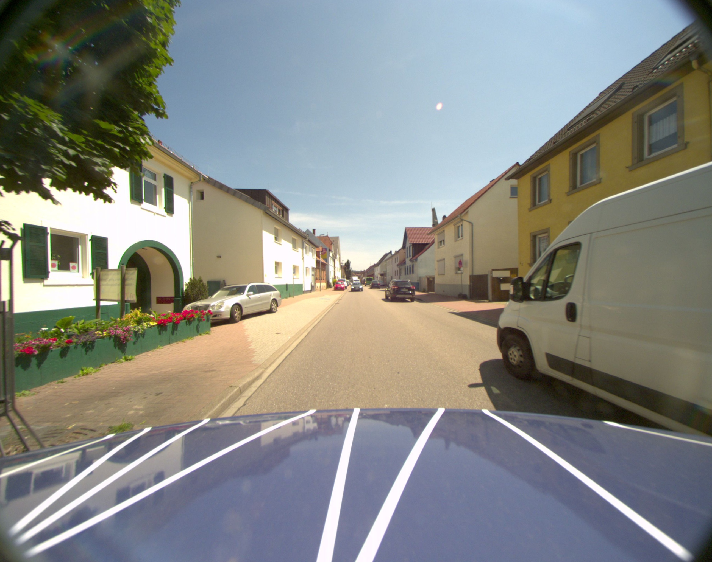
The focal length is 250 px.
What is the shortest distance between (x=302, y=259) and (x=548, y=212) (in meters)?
21.7

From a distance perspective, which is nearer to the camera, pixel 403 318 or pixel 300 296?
pixel 403 318

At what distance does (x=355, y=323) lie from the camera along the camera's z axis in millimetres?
9799

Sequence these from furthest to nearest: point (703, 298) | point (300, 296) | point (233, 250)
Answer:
1. point (300, 296)
2. point (233, 250)
3. point (703, 298)

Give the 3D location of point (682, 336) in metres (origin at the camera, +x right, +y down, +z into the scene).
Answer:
(2.38, 0.39, 1.83)

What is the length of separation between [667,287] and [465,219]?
62.2 ft

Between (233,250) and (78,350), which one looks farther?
(233,250)

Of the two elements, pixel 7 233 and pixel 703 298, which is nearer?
pixel 703 298

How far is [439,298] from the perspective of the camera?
66.7 ft

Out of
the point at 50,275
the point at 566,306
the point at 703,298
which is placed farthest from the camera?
the point at 50,275

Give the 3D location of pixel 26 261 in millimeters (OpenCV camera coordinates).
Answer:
(-9261, -632, 6989)

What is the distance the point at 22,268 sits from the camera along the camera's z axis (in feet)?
22.8

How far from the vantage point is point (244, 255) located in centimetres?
1726

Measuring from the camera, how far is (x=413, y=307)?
1536 cm

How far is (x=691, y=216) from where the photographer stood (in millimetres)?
1862

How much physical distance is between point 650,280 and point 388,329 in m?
6.79

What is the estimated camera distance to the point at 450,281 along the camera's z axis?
882 inches

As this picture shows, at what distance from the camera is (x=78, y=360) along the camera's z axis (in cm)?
390

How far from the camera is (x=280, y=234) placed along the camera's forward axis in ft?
68.3

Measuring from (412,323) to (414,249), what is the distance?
29218 millimetres

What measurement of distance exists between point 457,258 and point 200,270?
19.8 m

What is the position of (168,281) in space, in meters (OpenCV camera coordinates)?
(-9.78, -0.10, 12.97)

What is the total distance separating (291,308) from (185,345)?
28.4 feet
